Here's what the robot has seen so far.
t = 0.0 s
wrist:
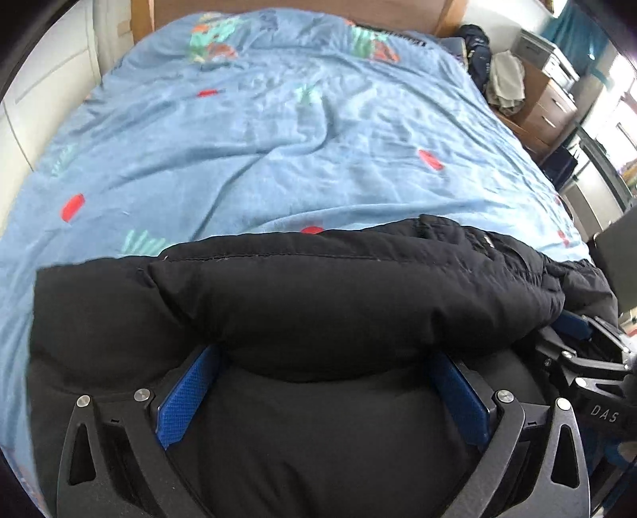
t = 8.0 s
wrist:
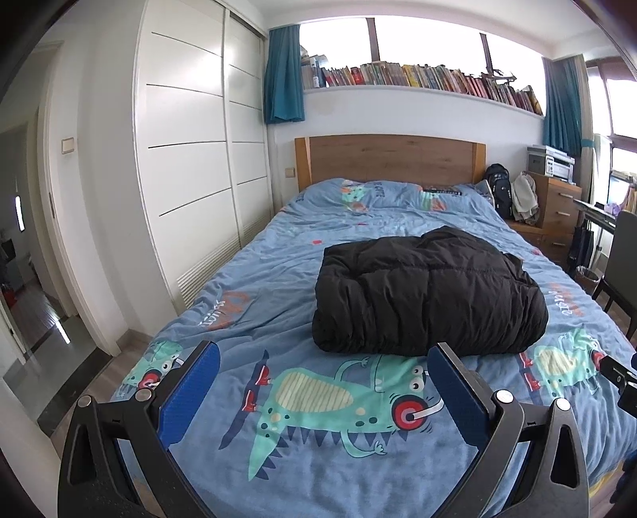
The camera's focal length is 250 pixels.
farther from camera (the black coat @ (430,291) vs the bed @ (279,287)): the bed
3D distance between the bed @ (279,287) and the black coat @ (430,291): 43.0 cm
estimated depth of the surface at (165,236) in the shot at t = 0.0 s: 19.0 cm
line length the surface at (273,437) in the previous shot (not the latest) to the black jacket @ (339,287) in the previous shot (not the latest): 6.8 cm
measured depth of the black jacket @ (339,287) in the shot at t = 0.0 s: 9.2 cm
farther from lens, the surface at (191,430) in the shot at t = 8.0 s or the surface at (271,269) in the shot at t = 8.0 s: the surface at (271,269) in the shot at t = 8.0 s
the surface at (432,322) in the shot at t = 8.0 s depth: 39.3 cm
